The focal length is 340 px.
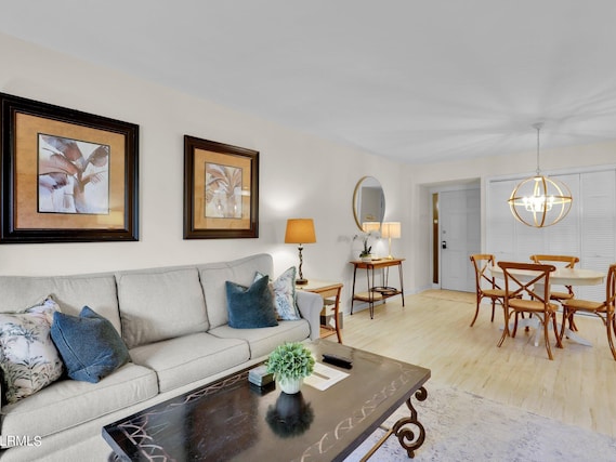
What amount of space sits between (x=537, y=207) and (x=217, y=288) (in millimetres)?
3723

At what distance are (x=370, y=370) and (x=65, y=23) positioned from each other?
2.65 m

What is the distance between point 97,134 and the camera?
2407 mm

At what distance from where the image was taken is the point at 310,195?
415 cm

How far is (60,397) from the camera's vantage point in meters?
1.51

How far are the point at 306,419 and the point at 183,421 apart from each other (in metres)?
0.49

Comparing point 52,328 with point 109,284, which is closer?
point 52,328

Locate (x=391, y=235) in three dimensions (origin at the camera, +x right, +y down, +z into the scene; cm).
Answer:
(124, 7, 508)

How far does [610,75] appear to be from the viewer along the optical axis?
259 cm

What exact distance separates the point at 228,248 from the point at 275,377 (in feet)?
6.15

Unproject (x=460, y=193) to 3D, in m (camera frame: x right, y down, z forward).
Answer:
(2.87, -0.71, 6.40)

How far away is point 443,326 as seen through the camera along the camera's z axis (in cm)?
416

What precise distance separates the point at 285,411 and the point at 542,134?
14.7 feet

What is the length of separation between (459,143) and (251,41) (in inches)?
135

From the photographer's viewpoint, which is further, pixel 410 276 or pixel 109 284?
pixel 410 276

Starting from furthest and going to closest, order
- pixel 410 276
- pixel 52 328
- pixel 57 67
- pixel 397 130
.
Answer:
pixel 410 276 → pixel 397 130 → pixel 57 67 → pixel 52 328

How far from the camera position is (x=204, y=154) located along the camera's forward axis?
3.05 m

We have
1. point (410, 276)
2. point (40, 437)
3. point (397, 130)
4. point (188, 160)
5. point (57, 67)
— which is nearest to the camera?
point (40, 437)

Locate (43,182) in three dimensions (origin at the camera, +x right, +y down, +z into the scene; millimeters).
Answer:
(-1729, -318, 2171)

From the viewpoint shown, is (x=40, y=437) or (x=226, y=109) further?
(x=226, y=109)

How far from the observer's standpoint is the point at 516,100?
10.2ft

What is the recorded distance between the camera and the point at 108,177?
247 cm

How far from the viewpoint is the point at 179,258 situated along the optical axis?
2.89 m
